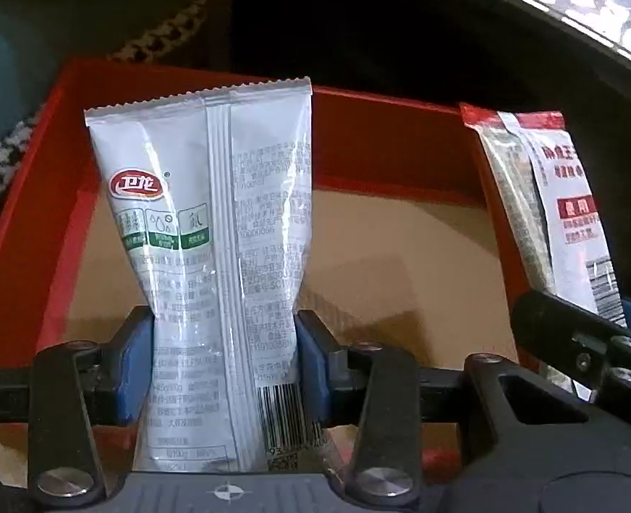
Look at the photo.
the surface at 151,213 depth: 12.7 cm
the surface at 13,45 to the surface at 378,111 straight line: 16.4 cm
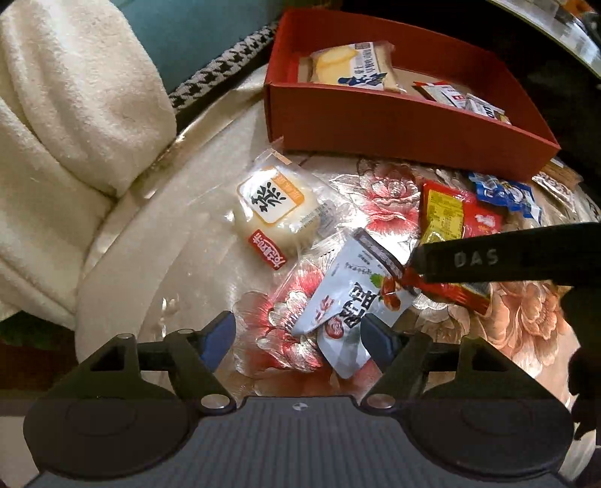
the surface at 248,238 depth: 17.7 cm
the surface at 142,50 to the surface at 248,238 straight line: 17.4 cm
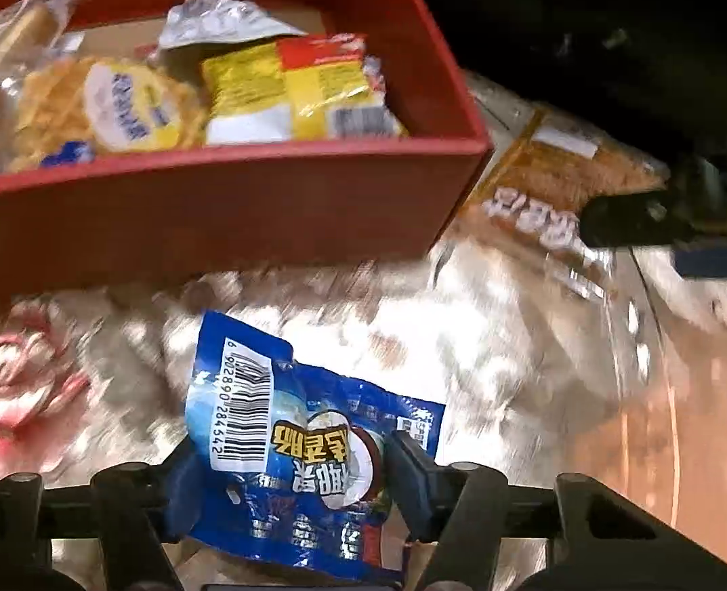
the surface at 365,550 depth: 13.7 cm
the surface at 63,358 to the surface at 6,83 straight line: 12.1 cm
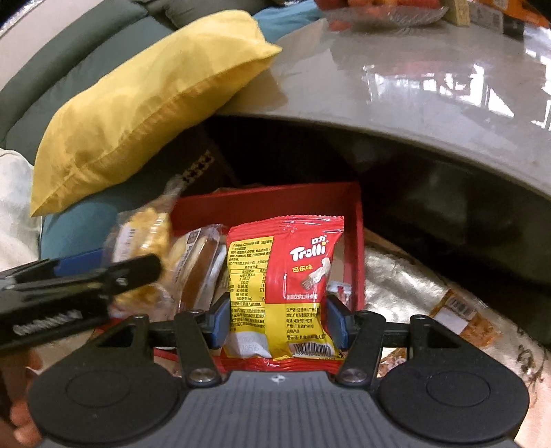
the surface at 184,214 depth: 32.8 cm
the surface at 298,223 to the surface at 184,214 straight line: 23.5 cm
